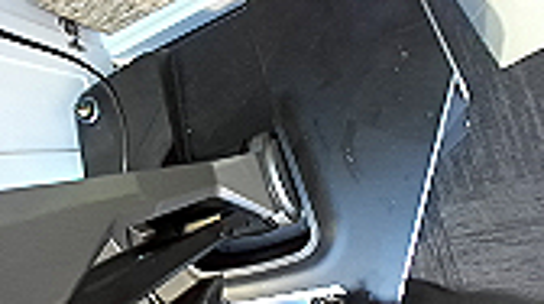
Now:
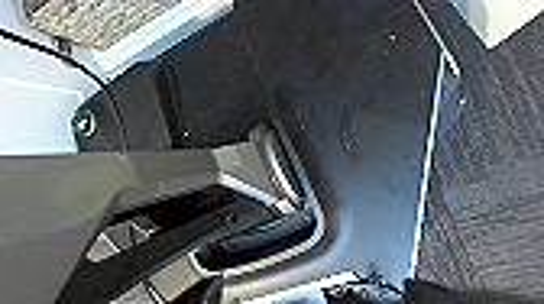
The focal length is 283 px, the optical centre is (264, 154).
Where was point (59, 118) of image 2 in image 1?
[62, 102]
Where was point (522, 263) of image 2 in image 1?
[509, 285]
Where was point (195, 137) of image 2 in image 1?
[198, 135]
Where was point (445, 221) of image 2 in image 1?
[438, 236]
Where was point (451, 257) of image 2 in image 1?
[441, 272]
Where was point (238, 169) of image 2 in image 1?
[235, 182]
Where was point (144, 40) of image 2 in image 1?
[152, 27]
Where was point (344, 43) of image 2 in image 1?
[355, 55]
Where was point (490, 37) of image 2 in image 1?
[504, 57]
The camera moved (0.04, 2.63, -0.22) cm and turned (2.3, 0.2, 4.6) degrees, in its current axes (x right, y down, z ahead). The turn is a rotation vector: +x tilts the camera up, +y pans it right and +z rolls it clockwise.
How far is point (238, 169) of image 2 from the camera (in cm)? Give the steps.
Same point in image 1: (235, 182)
Lens distortion: small
Corrected for the turn = (235, 182) rotated by (-2.3, -0.2, -4.6) degrees = (237, 196)
Parallax in y = 196 - 169 = 27 px
Pixels from centre = 196 - 154 = 42 px
Depth = (focal length × move down - pixels from centre × move ahead) / parallax = (283 × 2.63 - 42 × (-0.22)) / 27 = (744.29 - (-9.24)) / 27 = 753.53 / 27 = 27.9 cm
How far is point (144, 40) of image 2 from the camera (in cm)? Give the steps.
Same point in image 1: (152, 27)
Lens distortion: small
Corrected for the turn = (152, 27) rotated by (-2.3, -0.2, -4.6) degrees = (143, 49)
Parallax in y = 49 - 40 = 9 px, too small to triangulate
Estimated depth ≈ 76.9 cm
